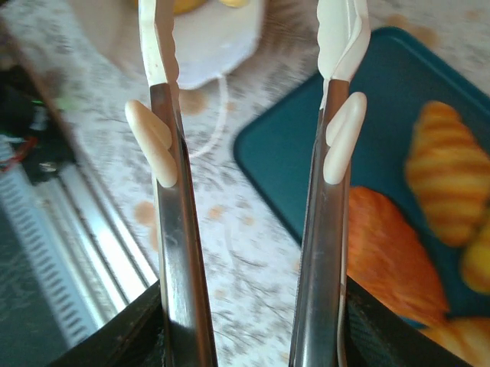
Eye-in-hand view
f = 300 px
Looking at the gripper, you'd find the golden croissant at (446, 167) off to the right in this shot.
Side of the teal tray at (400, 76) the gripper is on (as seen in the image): left
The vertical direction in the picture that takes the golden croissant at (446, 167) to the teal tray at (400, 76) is up.
